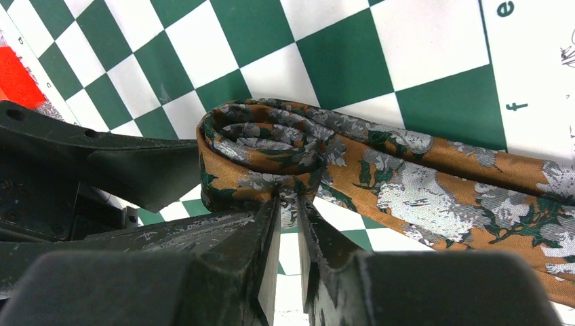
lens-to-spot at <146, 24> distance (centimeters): 17
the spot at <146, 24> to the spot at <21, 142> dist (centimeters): 9
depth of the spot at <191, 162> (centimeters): 18
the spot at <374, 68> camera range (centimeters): 13
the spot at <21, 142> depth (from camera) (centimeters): 14
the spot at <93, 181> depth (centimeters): 17
